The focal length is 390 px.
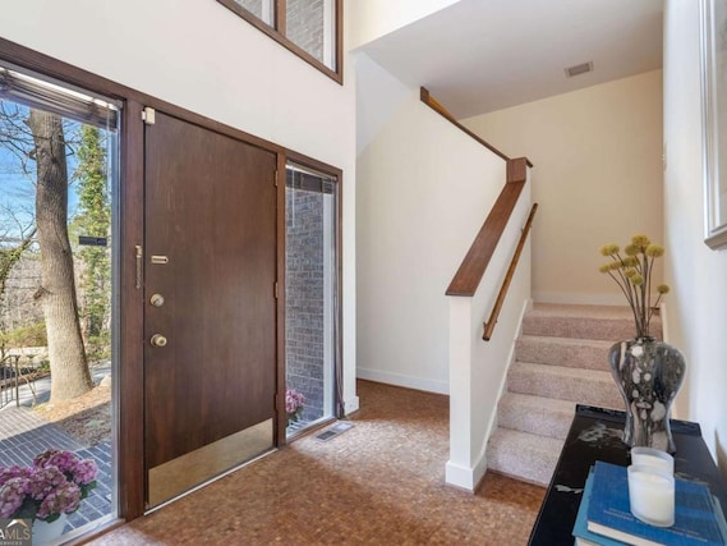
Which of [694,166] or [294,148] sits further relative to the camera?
[294,148]

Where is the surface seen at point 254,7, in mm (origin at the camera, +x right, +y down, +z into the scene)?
(-732, -1791, 2628)

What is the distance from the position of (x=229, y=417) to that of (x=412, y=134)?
3145 mm

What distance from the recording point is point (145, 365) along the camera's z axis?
6.41ft

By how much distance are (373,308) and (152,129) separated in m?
2.85

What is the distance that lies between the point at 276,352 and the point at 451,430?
1.24 meters

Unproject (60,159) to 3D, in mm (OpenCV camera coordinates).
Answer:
(-1367, -513, 1750)

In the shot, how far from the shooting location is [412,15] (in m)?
2.98

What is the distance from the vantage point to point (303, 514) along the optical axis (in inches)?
76.3

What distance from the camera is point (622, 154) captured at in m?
3.73

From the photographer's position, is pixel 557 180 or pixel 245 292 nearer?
pixel 245 292

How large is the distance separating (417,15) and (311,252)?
1954 millimetres

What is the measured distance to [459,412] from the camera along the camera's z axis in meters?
2.15

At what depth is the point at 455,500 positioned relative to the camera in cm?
205

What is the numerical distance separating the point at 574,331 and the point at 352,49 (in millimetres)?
2898

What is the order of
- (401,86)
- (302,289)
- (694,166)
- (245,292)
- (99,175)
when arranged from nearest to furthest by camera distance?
(694,166) → (99,175) → (245,292) → (302,289) → (401,86)

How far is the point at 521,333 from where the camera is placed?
3.09 metres

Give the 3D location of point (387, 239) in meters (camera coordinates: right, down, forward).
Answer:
(0.26, -0.36, 4.22)

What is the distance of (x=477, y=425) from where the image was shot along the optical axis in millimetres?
2230

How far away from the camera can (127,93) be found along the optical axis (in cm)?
189

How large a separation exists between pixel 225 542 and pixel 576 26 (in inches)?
157

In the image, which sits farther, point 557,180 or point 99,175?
point 557,180

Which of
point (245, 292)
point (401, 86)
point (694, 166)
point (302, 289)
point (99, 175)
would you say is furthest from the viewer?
point (401, 86)
